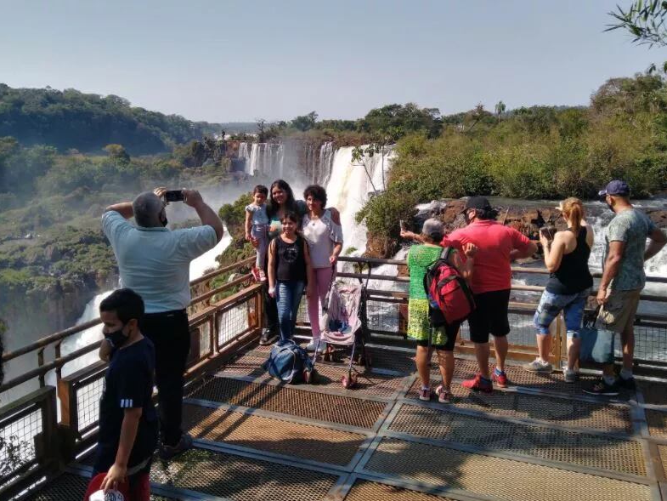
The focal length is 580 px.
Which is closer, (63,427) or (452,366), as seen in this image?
(63,427)

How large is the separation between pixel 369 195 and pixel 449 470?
24964 mm

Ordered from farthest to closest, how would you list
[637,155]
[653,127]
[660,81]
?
[660,81] → [653,127] → [637,155]

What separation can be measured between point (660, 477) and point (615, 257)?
169cm

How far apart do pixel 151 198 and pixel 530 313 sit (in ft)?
13.0

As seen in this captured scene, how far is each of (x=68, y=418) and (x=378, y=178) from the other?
1069 inches

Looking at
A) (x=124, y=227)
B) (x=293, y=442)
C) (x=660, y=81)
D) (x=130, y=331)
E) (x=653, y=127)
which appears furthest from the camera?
(x=660, y=81)

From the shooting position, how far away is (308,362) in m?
5.37

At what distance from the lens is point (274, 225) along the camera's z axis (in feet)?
19.9

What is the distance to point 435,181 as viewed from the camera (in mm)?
24817

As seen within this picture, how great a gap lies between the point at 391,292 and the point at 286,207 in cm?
143

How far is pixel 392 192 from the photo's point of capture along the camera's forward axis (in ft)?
77.9

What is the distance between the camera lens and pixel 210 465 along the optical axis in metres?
3.91

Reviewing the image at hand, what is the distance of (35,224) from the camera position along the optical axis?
78027 mm

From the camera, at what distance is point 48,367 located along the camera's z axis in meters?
3.75

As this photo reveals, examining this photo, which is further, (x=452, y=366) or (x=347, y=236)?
(x=347, y=236)

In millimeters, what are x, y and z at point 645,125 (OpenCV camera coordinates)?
(16842, -6749, 31828)

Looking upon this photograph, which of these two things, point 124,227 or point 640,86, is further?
point 640,86

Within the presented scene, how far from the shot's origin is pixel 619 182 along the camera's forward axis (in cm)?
477

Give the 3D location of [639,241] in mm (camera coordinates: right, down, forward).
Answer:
(2461, -69, 4741)

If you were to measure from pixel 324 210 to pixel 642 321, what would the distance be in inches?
124

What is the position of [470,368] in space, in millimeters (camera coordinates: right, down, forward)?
(1331, 1150, 5705)

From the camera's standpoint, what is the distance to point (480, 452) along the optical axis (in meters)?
4.09
